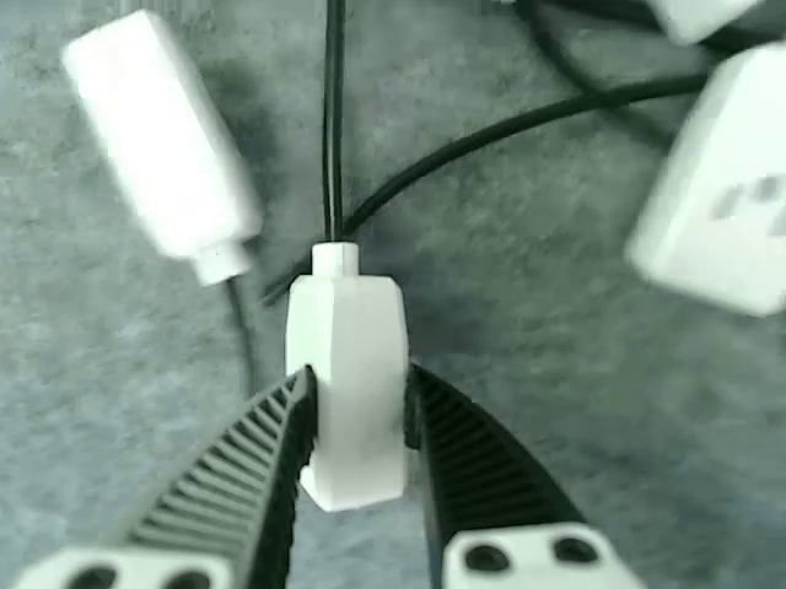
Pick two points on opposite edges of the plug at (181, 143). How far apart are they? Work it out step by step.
True size ≈ 2.4 cm
Endpoints: (117, 176), (223, 123)
Size in the image = √((223 - 117)² + (176 - 123)²) = 119 px
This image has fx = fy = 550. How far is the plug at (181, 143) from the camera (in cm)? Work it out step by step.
Depth = focal length · true size / size in the image = 550 · 2.4 / 119 = 11.1 cm
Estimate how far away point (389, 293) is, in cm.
11.8
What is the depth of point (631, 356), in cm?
13.7
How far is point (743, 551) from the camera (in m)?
0.14
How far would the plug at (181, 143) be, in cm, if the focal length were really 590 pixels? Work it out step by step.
Depth = focal length · true size / size in the image = 590 · 2.4 / 119 = 11.9 cm
